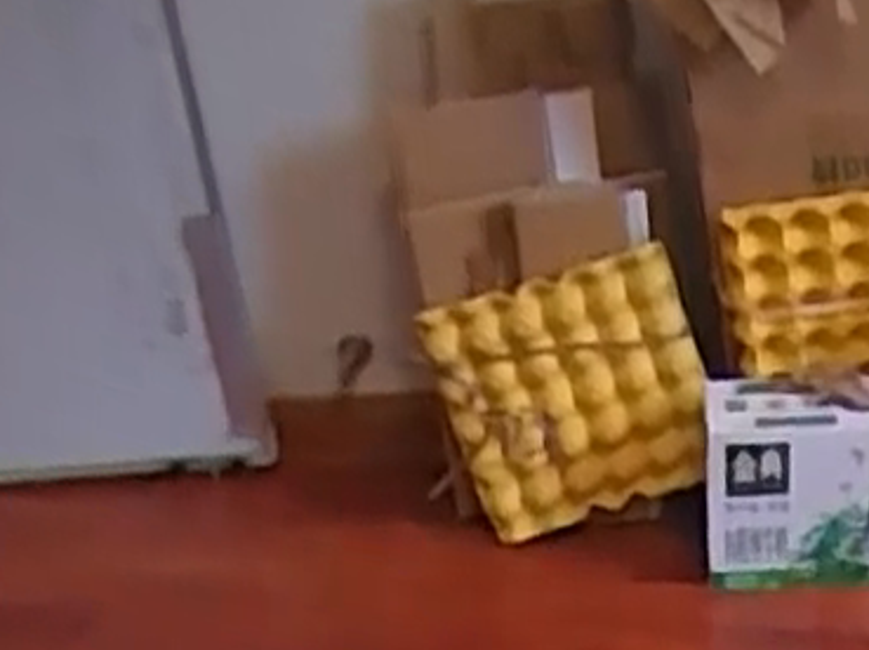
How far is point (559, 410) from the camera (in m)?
1.803
